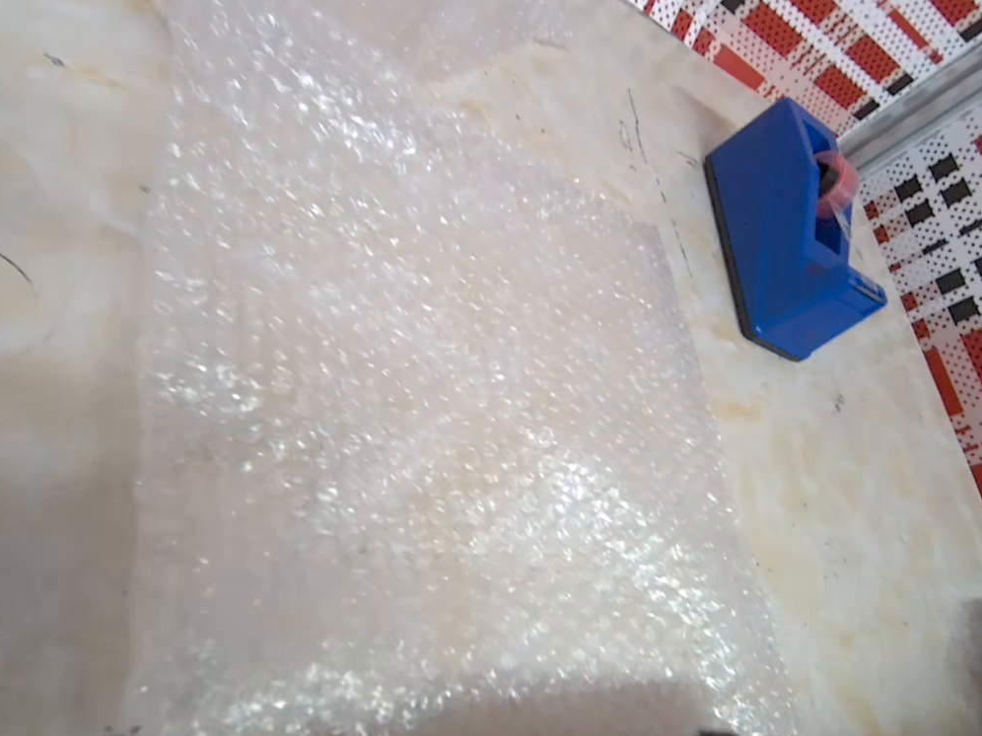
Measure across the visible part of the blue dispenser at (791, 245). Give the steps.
Physical size ≈ 15.6 cm
Opposite edges: (751, 121), (823, 342)
Size in pixels = sqrt((823 - 751)^2 + (342 - 121)^2) = 232 px
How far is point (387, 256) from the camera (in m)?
0.277
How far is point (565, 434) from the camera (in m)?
0.297
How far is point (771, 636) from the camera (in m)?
0.329
